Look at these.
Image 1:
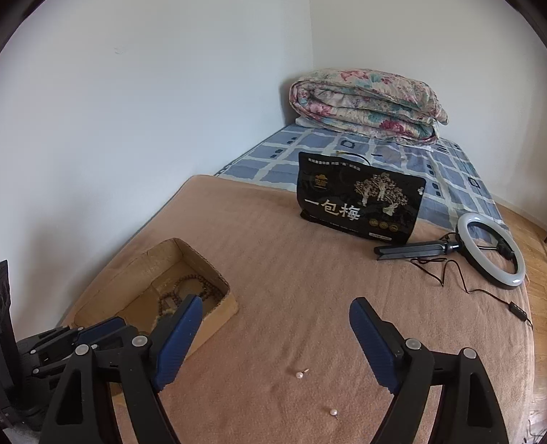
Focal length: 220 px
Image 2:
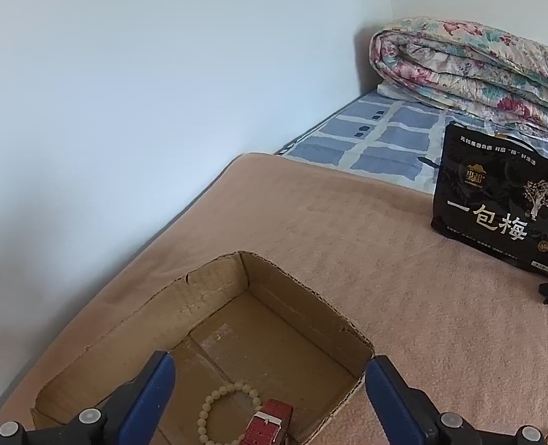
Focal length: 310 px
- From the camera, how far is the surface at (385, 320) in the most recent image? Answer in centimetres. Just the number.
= 28
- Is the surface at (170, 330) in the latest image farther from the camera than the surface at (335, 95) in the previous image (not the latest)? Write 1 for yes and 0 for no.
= 0
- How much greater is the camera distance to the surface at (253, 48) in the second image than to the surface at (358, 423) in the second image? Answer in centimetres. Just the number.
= 31
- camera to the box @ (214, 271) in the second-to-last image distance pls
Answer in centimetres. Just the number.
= 30
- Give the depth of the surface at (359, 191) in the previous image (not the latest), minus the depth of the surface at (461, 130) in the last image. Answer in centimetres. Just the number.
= 8
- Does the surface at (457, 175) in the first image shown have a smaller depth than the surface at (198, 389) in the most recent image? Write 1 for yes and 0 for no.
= 0
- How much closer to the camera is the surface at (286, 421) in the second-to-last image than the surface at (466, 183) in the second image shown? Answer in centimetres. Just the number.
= 13
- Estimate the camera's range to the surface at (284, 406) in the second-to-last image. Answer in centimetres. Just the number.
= 20
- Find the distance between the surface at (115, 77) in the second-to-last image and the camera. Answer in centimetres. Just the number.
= 30
